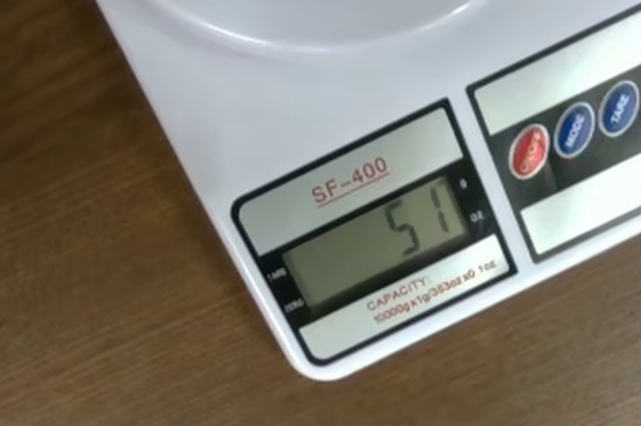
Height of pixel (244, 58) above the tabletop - 1.0 inches
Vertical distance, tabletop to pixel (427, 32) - 1.0 inches
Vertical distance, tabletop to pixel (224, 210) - 0.9 inches
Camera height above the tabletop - 8.2 inches
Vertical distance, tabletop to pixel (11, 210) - 0.0 inches
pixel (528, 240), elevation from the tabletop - 0.6 inches
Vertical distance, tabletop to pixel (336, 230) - 0.8 inches
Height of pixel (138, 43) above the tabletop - 1.0 inches
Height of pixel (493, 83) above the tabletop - 0.9 inches
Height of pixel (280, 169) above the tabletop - 0.9 inches
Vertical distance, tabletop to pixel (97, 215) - 0.0 inches
